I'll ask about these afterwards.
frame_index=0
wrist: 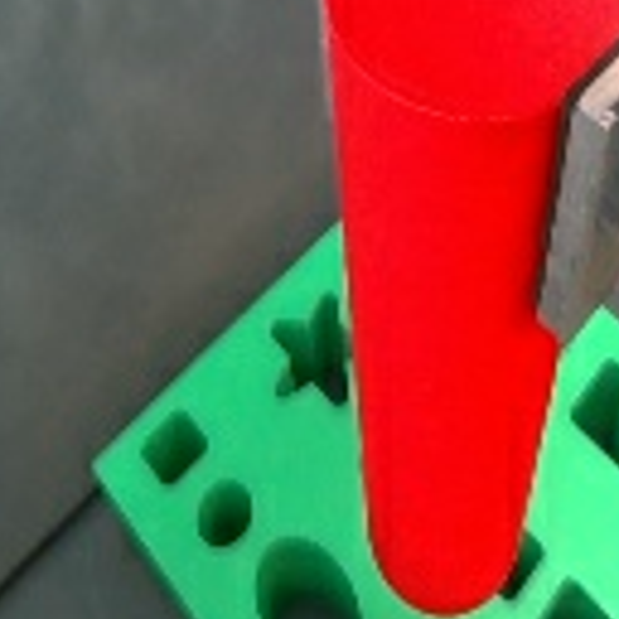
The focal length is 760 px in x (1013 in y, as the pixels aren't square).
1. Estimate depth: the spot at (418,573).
around 20.9 cm
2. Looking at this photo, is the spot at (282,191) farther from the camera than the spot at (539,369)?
yes
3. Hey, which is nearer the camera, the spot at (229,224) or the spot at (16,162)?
the spot at (16,162)
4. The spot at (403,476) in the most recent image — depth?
around 18.0 cm
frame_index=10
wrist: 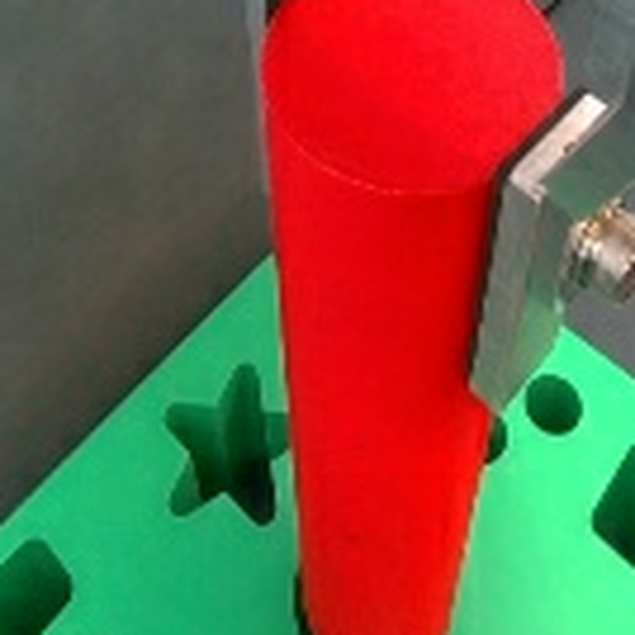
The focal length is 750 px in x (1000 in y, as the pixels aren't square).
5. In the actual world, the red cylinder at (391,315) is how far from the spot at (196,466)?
around 19.6 cm
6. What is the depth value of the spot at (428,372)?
around 13.1 cm
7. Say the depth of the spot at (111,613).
around 24.1 cm
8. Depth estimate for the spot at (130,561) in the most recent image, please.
around 25.1 cm
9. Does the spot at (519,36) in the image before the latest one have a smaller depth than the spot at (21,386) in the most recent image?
yes
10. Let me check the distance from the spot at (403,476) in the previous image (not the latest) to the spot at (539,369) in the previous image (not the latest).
around 4.1 cm
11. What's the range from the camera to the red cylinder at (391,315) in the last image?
around 12.2 cm
